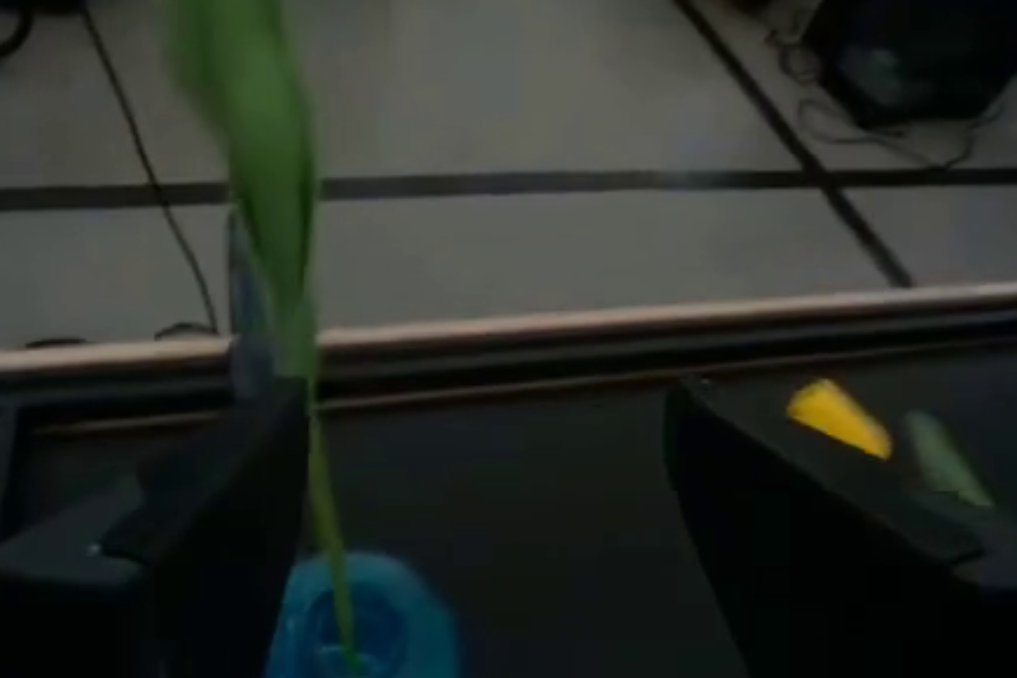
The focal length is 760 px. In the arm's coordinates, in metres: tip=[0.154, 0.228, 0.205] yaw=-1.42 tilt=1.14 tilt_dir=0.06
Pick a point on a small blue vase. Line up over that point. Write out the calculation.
Small blue vase: at (349, 639)
Where the gripper would land: below the image
Offset right in the image ≈ -0.007 m
Offset up in the image ≈ 0.008 m
Image right, in the arm's axes = (cos(yaw), sin(yaw)) = (cos(-1.42), sin(-1.42)) = (0.150, -0.989)
Image up, in the arm's axes = (-sin(yaw), cos(yaw)) = (0.989, 0.150)
Move = offset right × image right + offset up × image up = -0.007 × (0.150, -0.989) + 0.008 × (0.989, 0.150) = (0.007, 0.008) m
Target = tip + move = (0.154, 0.228) + (0.007, 0.008) = (0.161, 0.236) m
Length of the move = √(0.007² + 0.008²) = 0.011 m
Lined up to begin with (within 0.02 m)? 0.011 < 0.02, so yes
